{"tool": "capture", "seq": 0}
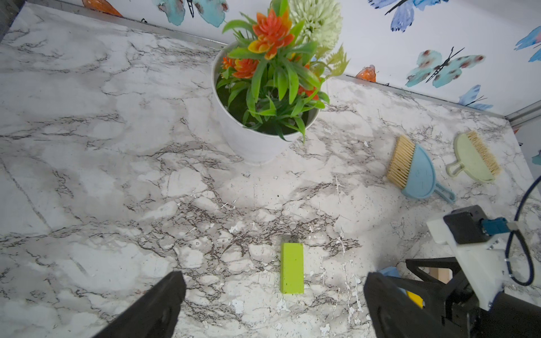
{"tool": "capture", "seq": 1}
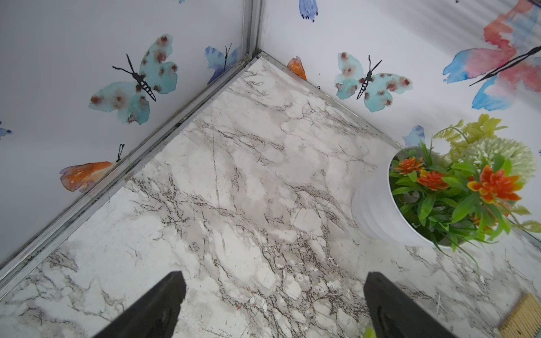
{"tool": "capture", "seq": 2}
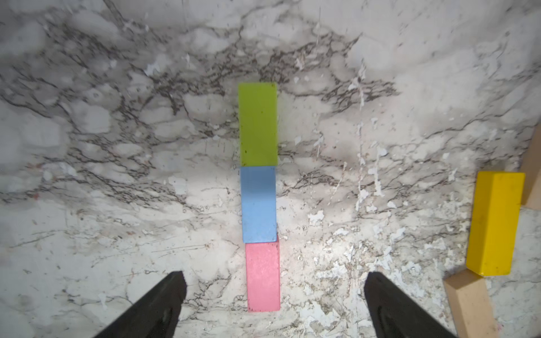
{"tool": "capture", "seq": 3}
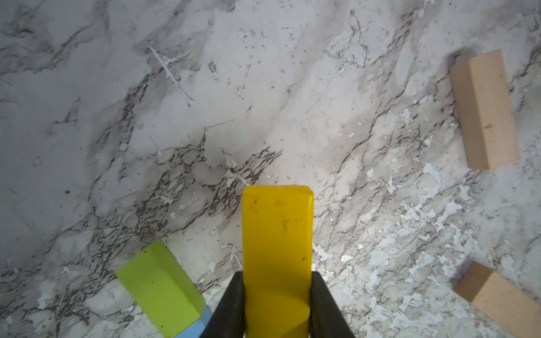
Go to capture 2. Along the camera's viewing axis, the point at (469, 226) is 18.4 centimetres out.
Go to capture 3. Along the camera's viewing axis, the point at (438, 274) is 15.9 centimetres out.
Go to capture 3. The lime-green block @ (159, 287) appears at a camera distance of 13.3 centimetres.
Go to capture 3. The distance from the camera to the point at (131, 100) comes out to 13.7 centimetres.
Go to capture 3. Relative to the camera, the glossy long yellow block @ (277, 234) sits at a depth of 7.2 centimetres.
